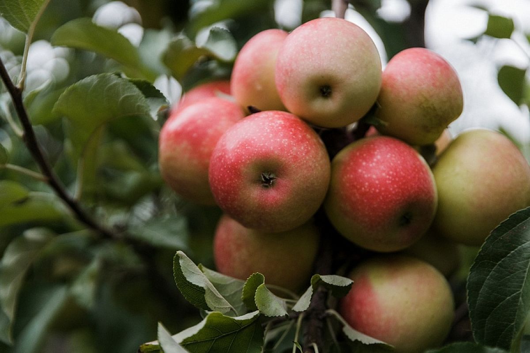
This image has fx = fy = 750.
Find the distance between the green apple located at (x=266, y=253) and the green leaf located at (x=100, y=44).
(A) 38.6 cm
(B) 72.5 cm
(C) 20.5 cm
C
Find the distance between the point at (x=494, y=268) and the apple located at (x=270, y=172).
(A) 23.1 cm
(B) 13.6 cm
B
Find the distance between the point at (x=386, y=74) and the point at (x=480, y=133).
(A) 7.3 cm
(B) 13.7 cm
A
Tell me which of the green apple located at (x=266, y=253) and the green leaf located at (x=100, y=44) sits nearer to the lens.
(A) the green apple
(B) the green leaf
A
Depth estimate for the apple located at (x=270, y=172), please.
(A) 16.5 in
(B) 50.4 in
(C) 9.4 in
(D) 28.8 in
A
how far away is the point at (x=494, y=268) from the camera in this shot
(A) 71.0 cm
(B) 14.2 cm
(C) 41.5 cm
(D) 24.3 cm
C
